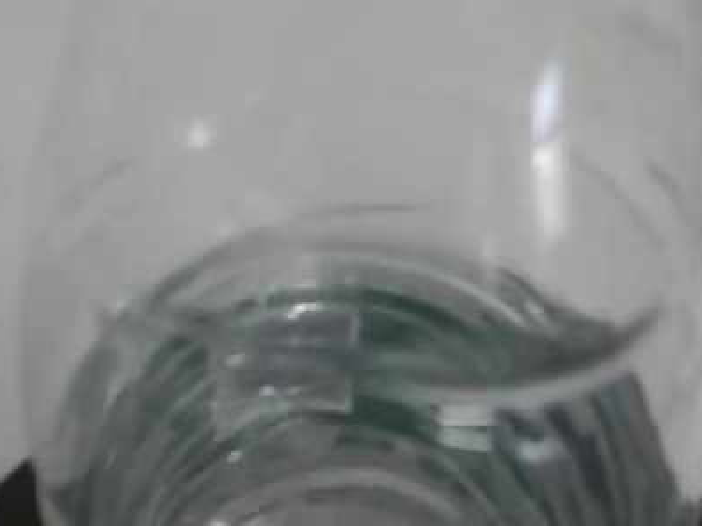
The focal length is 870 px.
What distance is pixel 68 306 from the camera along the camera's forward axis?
220 millimetres

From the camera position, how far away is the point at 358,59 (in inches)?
13.11

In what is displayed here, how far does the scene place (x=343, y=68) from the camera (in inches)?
12.85

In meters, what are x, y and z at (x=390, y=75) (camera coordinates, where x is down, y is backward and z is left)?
(-0.071, -0.327, -0.015)

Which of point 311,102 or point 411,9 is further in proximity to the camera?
point 411,9

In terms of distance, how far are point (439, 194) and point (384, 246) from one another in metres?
0.033

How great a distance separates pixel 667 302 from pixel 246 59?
0.562ft

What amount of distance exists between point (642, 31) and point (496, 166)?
0.433ft

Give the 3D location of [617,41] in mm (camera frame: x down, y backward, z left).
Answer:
(-92, -365, -111)

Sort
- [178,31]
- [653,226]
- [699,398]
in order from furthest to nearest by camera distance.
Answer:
[178,31], [653,226], [699,398]

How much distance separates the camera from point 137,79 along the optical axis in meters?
0.307

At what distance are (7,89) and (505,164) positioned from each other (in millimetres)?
171

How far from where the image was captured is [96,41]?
0.323 metres

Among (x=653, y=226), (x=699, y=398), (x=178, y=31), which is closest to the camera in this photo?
(x=699, y=398)

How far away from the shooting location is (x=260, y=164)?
27.7 cm

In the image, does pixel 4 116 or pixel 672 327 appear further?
pixel 4 116

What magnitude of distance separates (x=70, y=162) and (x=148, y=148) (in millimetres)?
25

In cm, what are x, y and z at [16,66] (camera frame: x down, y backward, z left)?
(-7.0, -30.7, 12.0)

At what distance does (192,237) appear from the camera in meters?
0.246

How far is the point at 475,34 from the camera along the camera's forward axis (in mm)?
357

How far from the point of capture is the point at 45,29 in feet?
1.081

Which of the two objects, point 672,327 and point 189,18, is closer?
point 672,327

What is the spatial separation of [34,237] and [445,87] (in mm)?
160
